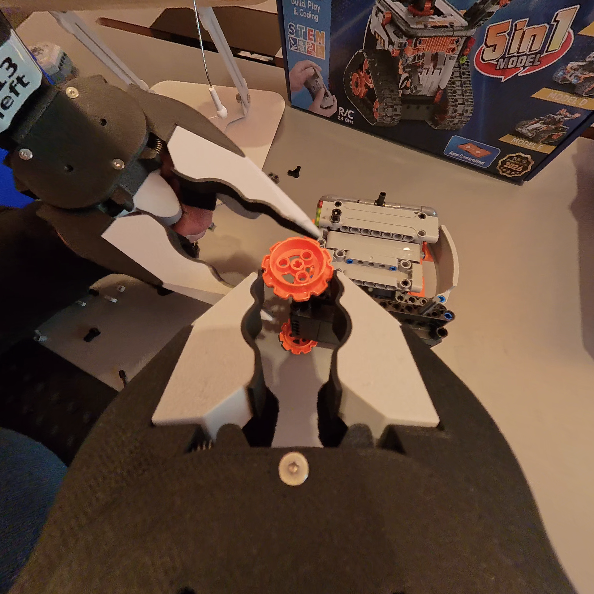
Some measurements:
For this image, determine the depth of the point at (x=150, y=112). 139 millimetres
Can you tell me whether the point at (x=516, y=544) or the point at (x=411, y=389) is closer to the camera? The point at (x=516, y=544)
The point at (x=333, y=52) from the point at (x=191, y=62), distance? 278 millimetres
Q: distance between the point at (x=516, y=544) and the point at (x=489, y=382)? 247 millimetres
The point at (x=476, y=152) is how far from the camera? 284 millimetres
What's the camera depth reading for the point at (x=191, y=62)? 410 millimetres
